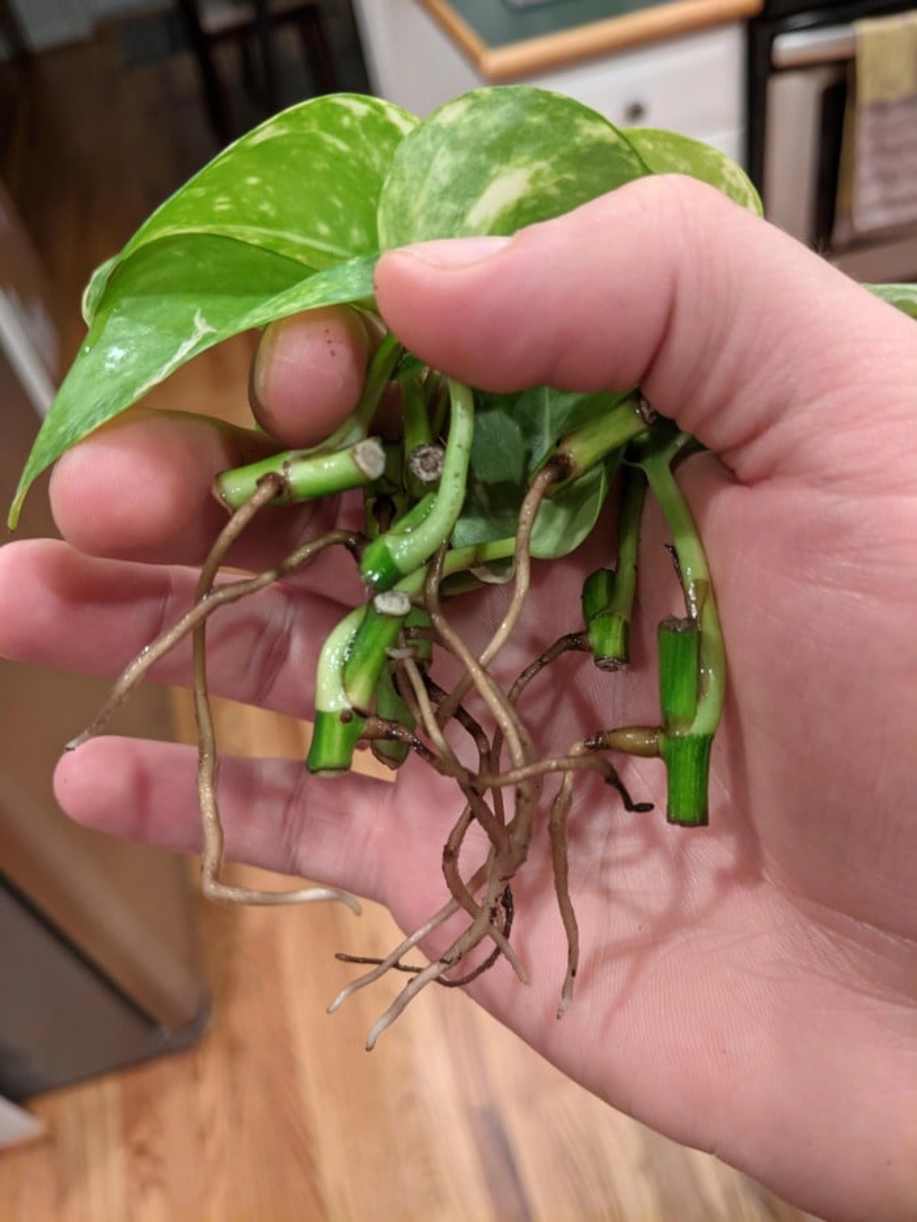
The span of the green stem at pixel <709, 645> from edge to edge is 0.8cm.
The green stem at pixel <709, 645> sits 21.6cm from the camera.
The Euclidean distance from the green stem at pixel <709, 645> to the green leaf at pixel <177, 326> measures 9.0cm.
